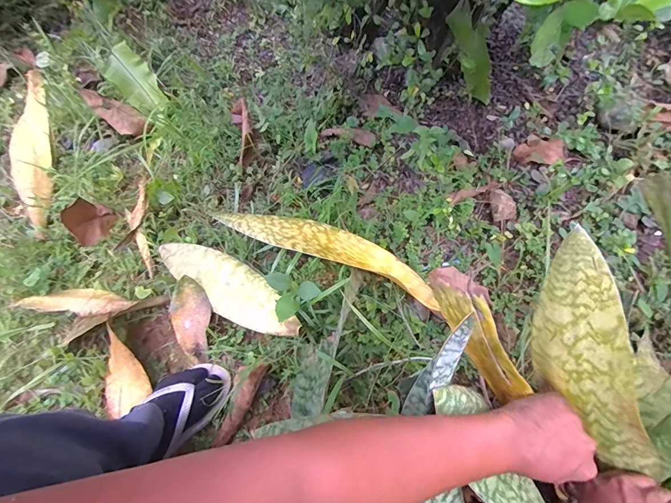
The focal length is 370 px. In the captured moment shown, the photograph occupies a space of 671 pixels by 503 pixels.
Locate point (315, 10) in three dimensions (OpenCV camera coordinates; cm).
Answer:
(-6.9, -83.0, 127.1)

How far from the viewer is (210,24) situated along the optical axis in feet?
4.13

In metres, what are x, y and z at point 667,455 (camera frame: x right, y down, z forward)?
(0.312, 0.192, 0.348)

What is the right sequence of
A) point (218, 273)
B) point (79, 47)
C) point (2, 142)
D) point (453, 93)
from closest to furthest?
point (218, 273), point (453, 93), point (2, 142), point (79, 47)

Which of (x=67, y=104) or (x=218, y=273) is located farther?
(x=67, y=104)

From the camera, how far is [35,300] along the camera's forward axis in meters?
0.68

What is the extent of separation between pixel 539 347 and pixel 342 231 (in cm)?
38.3

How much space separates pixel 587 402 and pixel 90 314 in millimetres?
750

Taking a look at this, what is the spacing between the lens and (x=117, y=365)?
0.61m

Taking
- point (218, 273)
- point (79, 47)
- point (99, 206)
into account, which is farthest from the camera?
point (79, 47)

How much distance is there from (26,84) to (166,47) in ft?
1.35

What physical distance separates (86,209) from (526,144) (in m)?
0.93

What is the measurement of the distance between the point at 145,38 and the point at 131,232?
75.0 centimetres

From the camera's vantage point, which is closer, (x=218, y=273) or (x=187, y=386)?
(x=187, y=386)

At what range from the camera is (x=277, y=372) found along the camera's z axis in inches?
24.73

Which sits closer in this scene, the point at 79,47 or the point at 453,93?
the point at 453,93

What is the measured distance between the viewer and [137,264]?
71.2 centimetres

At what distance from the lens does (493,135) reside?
2.757ft

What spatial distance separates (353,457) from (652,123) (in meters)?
0.96

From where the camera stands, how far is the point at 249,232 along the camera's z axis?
2.275 ft

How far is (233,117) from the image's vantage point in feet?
2.97

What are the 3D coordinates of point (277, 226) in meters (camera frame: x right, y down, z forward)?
(-0.109, -0.047, 0.694)

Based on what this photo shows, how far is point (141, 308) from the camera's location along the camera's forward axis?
674 mm
